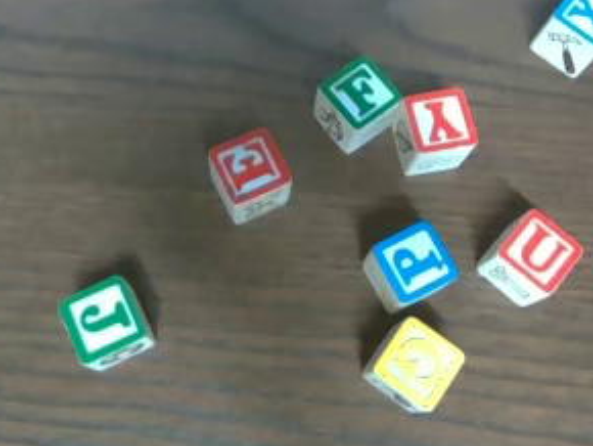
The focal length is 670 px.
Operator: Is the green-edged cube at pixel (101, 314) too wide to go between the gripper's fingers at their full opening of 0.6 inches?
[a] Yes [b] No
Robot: a
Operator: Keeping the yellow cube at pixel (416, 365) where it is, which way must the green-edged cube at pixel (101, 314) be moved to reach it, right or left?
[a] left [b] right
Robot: b
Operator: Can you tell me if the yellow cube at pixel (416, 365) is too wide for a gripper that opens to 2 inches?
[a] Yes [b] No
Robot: b
